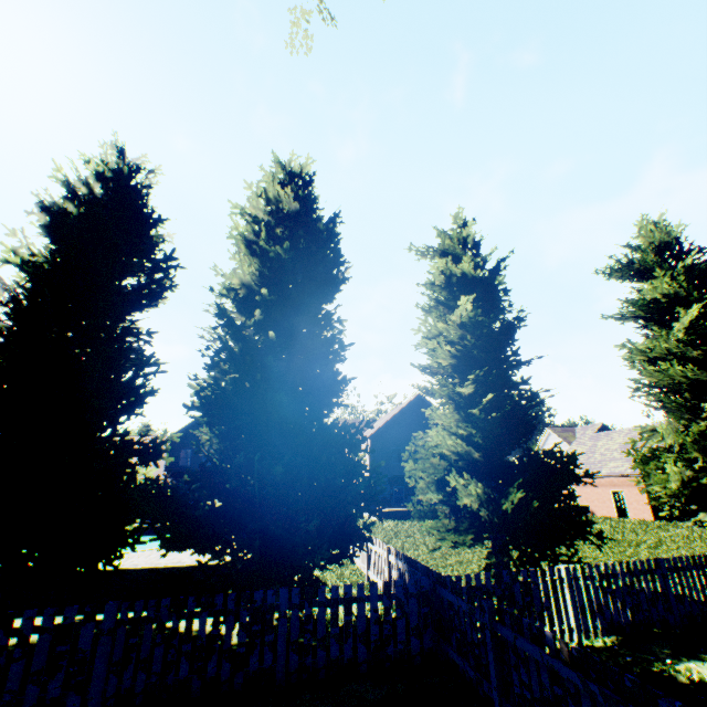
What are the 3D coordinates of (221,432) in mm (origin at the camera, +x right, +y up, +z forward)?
(-2903, -1737, 7773)

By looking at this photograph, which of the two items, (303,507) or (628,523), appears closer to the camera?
(303,507)

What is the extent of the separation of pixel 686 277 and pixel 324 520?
16.4 metres

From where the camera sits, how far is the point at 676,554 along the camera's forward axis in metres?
14.4

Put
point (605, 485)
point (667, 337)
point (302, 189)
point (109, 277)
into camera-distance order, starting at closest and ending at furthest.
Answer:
1. point (109, 277)
2. point (302, 189)
3. point (667, 337)
4. point (605, 485)

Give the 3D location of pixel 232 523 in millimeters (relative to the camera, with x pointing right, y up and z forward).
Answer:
(-2304, -3230, 6734)

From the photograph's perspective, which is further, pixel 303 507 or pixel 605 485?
pixel 605 485

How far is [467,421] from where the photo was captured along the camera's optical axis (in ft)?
35.0

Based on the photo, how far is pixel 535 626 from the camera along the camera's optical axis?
392cm

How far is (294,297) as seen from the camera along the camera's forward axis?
8.88 m

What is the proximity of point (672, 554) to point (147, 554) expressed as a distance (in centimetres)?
2193

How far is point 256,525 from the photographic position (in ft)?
20.5

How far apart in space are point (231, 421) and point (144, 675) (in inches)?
156

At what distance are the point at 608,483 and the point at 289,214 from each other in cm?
3547

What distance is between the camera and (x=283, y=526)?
6.32 metres

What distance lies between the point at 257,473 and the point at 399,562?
4.38 m

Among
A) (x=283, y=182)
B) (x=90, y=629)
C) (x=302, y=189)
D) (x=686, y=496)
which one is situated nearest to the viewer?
(x=90, y=629)

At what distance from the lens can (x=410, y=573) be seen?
7719mm

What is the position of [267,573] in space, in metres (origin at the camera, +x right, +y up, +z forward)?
(-1.54, -3.96, 6.36)

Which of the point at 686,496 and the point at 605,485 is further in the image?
the point at 605,485

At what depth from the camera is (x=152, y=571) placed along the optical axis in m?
6.71

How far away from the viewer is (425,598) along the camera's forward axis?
20.4ft

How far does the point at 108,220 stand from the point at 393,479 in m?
29.7
